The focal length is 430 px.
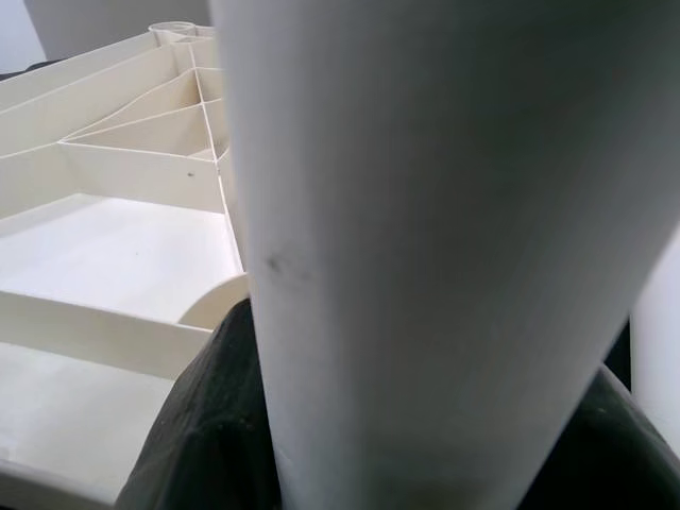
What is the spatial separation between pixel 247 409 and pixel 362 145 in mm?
38

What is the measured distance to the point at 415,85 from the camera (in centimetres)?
4.0

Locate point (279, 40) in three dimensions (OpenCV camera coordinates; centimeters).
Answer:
(-0.6, -2.2, 4.4)

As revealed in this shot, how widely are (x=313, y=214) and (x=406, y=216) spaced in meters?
0.01

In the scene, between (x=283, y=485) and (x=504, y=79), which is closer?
(x=504, y=79)

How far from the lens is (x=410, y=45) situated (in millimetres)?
39

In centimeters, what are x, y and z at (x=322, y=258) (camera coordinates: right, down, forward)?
(-0.2, 0.1, 5.1)

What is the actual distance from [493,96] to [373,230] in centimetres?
1.8

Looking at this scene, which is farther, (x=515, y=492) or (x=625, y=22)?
(x=515, y=492)

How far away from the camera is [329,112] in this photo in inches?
1.74

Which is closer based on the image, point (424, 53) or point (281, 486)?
point (424, 53)

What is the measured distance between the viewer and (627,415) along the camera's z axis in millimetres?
61

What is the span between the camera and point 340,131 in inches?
1.74

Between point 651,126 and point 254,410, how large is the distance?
0.184 feet

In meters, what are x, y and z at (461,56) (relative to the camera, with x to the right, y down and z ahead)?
(0.011, -0.017, 0.039)

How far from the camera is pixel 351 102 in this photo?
0.04 m

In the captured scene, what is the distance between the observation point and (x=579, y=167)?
42 millimetres

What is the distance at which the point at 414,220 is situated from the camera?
4.5 cm

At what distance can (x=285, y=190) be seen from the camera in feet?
0.17

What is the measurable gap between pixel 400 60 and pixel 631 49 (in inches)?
0.81
